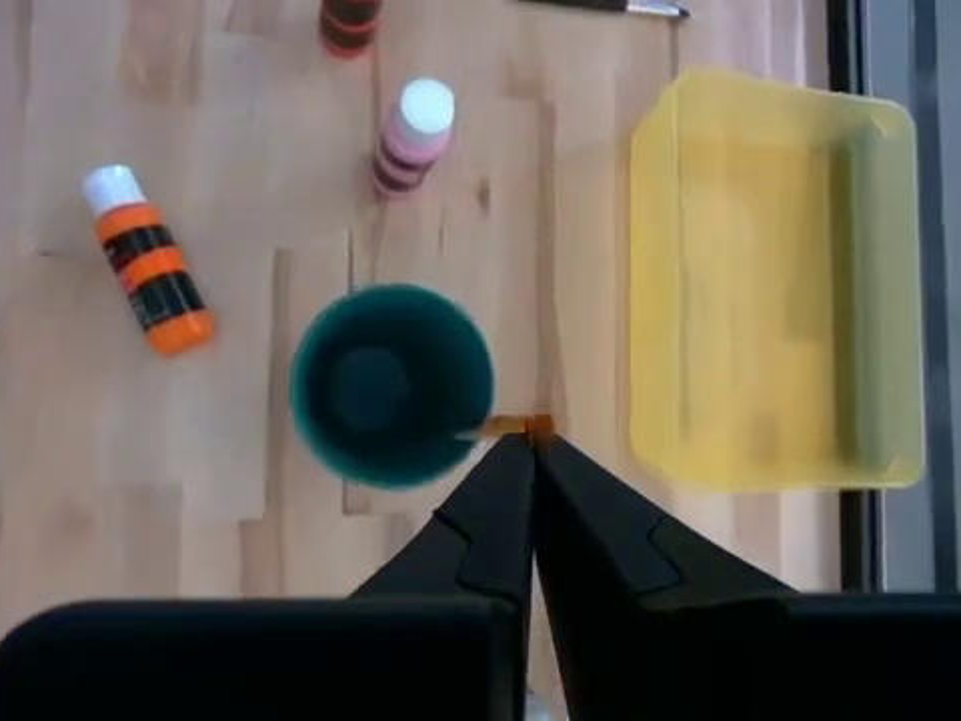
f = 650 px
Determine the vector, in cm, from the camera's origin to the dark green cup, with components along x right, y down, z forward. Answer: -5.7, 1.9, 38.8
